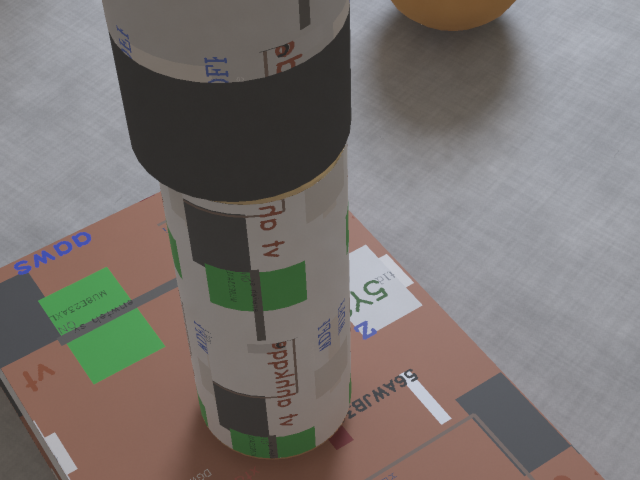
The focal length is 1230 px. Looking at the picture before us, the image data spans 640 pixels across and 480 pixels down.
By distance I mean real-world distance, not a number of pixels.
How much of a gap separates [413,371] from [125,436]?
104 millimetres

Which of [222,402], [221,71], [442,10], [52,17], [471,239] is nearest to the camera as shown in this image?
[221,71]

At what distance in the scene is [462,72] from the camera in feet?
1.953

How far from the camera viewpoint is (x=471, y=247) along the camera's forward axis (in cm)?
52.1

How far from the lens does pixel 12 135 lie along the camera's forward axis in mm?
575

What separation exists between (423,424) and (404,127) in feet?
0.612

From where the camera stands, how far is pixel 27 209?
54.3cm

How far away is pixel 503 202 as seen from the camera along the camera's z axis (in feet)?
1.764

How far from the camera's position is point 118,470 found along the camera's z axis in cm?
41.6

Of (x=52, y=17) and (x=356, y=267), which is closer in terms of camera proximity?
(x=356, y=267)

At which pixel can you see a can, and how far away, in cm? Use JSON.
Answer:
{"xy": [268, 312], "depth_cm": 35.3}

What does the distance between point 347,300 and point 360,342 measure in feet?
0.231

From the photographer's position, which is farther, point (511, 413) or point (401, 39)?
point (401, 39)

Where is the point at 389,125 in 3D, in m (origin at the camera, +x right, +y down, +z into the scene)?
(0.032, -0.053, 0.572)

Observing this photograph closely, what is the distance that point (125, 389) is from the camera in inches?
17.25

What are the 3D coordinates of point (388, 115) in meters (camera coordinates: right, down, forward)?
(0.032, -0.058, 0.577)

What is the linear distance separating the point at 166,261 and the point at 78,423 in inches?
3.06

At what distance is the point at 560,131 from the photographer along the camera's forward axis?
1.858 feet
